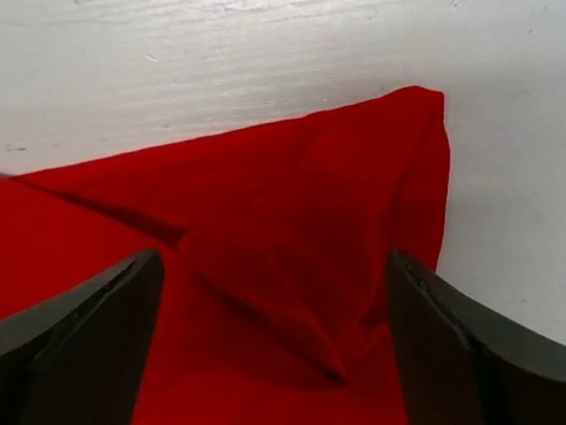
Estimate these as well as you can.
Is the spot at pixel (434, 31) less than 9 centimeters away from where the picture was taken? No
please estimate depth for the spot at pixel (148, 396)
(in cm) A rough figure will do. 23 centimeters
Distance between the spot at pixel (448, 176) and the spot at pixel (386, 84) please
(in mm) 40 millimeters
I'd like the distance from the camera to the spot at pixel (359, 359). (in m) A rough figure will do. 0.21 meters
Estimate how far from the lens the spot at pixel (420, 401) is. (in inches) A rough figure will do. 4 inches
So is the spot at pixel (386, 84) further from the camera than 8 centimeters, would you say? Yes
